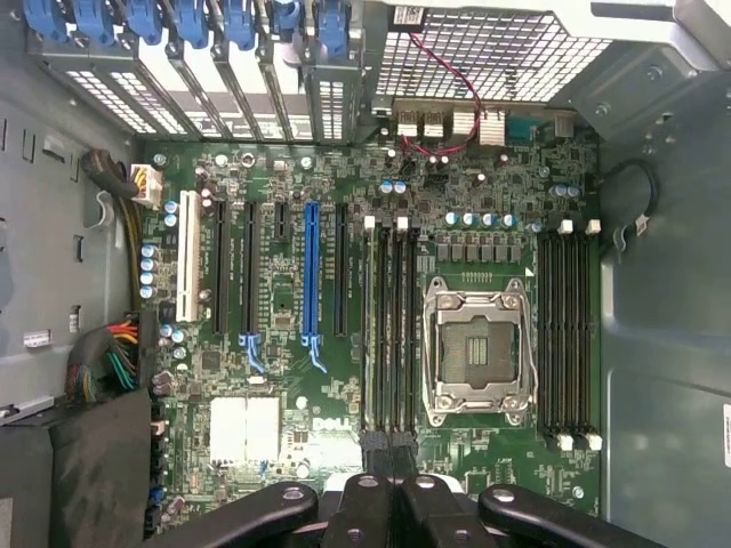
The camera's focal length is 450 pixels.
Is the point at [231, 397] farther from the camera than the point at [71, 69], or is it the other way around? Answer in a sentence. Of the pair the point at [231, 397] and the point at [71, 69], the one farther out is the point at [231, 397].
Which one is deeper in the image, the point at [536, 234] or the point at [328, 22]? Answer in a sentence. In this photo, of the point at [328, 22] and the point at [536, 234], the more distant one is the point at [536, 234].
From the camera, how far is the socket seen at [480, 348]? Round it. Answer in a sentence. In this image, the depth of the socket seen at [480, 348] is roughly 32 cm.
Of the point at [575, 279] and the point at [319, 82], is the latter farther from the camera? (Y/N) N
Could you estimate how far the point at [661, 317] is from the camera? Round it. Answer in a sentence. Along the camera's viewing axis, the point at [661, 317] is 27 cm out.
